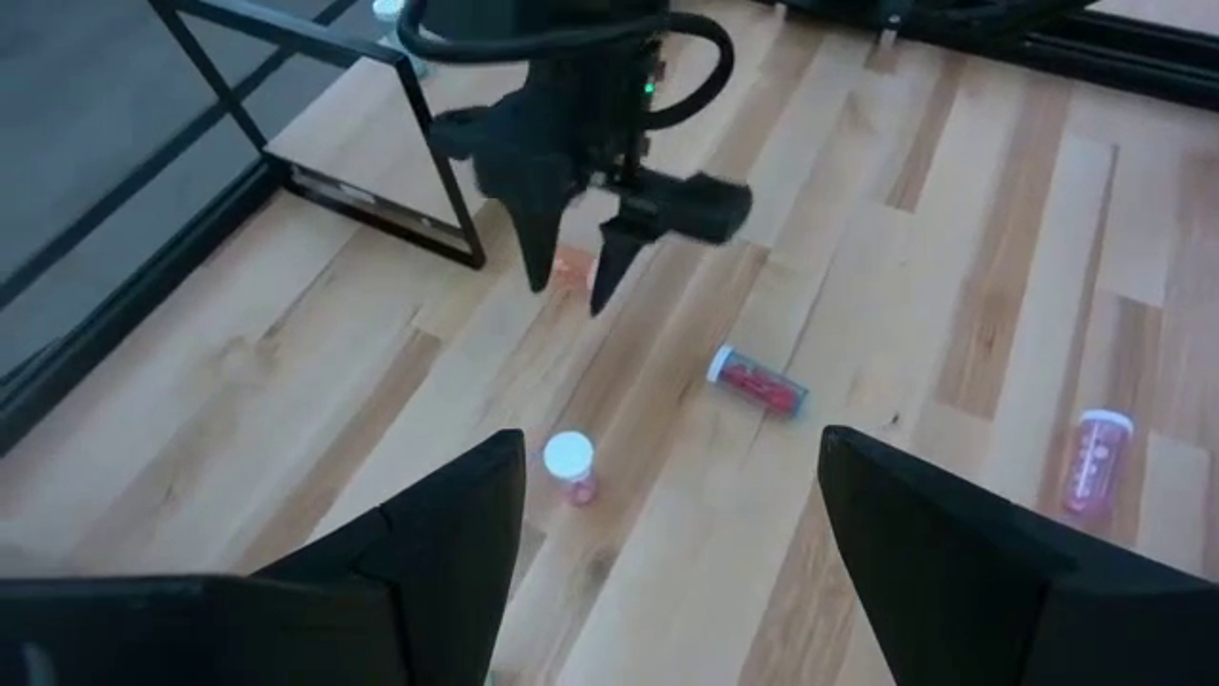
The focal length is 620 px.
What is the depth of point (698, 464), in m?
0.390
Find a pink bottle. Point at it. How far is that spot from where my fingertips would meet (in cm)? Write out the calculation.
Where the fingertips would meet: at (672, 457), depth ≈ 11.0 cm
Pink bottle: at (1107, 427), depth ≈ 36.7 cm
Ahead = object depth - fingertip depth = 36.7 - 11.0 = 25.7 cm
Right of the fingertips ≈ 28.6 cm
Down from the fingertips ≈ 2.8 cm
Total distance = √(ahead² + right² + down²) = √(25.7² + 28.6² + 2.8²) = 38.6 cm
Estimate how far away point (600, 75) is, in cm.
28.0
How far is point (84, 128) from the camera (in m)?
1.861
